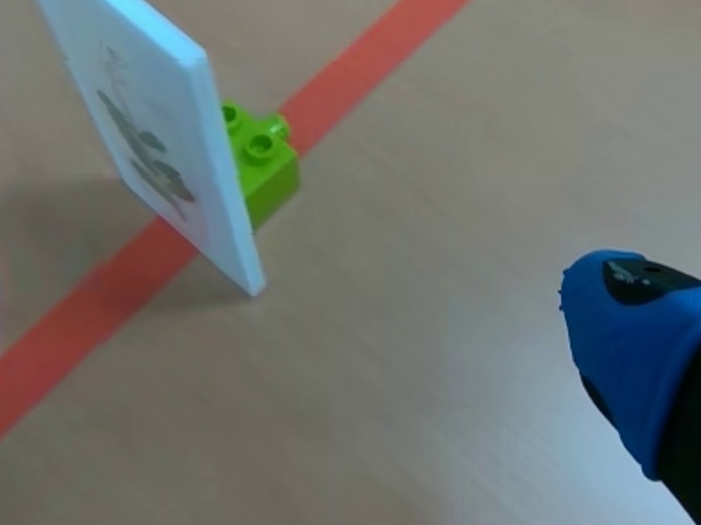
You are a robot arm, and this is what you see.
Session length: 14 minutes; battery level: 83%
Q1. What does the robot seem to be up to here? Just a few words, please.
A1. Possibly approaching objects to grasp

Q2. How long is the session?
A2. The session is 14 minutes long.

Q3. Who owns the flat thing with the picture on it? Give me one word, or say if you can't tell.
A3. Unknown

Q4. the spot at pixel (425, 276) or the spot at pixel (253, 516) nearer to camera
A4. the spot at pixel (253, 516)

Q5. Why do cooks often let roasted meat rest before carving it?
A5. Resting helps the meat hold on to its juices, so fewer run out when it is cut.

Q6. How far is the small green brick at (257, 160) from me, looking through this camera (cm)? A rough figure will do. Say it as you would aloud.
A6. twenty centimetres

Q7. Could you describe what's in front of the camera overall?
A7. A thin white panel with a faded, plant-like picture stands tilted on a beige surface, with a bright green toy-like block behind it. A red stripe runs diagonally across the surface beneath them. A blue and black fingertip, probably the gripper's, reaches in from the right edge.

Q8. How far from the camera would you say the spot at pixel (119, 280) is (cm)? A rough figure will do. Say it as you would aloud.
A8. twenty-one centimetres

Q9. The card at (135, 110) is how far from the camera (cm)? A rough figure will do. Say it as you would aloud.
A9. seventeen centimetres

